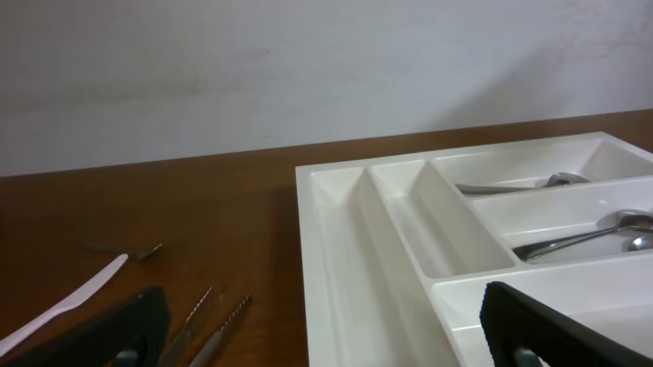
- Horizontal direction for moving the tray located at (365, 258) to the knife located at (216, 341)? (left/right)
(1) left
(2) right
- 1
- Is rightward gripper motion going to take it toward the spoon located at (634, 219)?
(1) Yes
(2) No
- 1
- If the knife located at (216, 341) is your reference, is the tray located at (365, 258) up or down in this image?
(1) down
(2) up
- 2
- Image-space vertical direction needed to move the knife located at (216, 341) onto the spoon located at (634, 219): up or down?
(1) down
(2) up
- 2
